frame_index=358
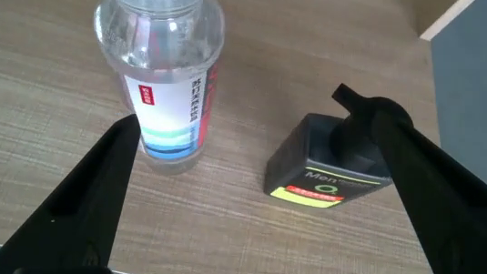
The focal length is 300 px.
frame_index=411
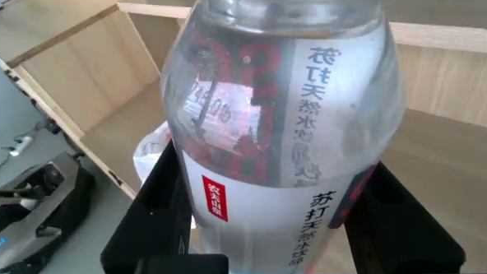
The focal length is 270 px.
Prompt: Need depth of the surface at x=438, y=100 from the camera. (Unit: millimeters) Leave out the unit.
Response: 503

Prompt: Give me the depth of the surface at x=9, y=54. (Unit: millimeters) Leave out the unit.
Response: 670

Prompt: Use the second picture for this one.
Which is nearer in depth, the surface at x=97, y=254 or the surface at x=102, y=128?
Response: surface at x=102, y=128

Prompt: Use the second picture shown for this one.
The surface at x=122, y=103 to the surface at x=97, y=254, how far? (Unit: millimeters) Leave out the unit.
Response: 910

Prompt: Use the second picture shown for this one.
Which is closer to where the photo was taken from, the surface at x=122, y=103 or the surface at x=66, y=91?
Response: surface at x=66, y=91

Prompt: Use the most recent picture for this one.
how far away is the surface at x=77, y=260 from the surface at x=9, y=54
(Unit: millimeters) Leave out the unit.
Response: 1068

